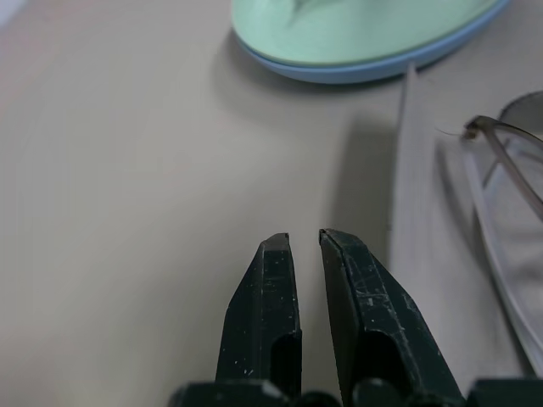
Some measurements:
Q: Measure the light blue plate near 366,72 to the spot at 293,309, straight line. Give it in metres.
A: 0.161 m
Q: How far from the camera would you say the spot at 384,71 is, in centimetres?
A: 18.6 cm
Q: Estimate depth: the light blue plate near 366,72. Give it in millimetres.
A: 186 mm
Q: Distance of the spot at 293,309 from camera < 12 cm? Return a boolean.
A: true
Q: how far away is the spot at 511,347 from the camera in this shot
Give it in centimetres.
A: 12.4 cm
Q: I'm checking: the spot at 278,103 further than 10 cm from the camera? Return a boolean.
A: true
